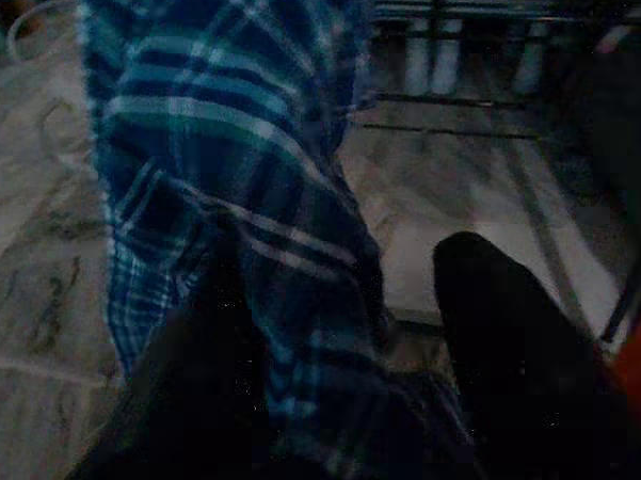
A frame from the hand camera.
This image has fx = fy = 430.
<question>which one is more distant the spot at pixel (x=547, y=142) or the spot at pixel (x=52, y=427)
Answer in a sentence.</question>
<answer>Between the spot at pixel (x=52, y=427) and the spot at pixel (x=547, y=142), the one that lies farther from the camera is the spot at pixel (x=547, y=142).</answer>
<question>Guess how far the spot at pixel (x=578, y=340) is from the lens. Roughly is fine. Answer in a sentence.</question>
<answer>The spot at pixel (x=578, y=340) has a depth from the camera of 0.06 m.</answer>
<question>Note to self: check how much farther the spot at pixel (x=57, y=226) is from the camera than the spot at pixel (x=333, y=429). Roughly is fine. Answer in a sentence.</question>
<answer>Behind the spot at pixel (x=333, y=429), at a greater camera distance, sits the spot at pixel (x=57, y=226), by 0.93 m.</answer>
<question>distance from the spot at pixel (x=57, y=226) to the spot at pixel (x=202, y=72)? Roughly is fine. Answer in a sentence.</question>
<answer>The 3D distance between the spot at pixel (x=57, y=226) and the spot at pixel (x=202, y=72) comes to 1.09 m.</answer>
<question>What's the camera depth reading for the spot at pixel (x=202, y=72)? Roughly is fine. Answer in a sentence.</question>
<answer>From where the picture was taken, the spot at pixel (x=202, y=72) is about 0.07 m away.</answer>
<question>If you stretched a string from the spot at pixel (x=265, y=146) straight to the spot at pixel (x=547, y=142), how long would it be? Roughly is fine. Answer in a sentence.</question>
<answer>The distance separating the spot at pixel (x=265, y=146) and the spot at pixel (x=547, y=142) is roughly 1.15 m.</answer>
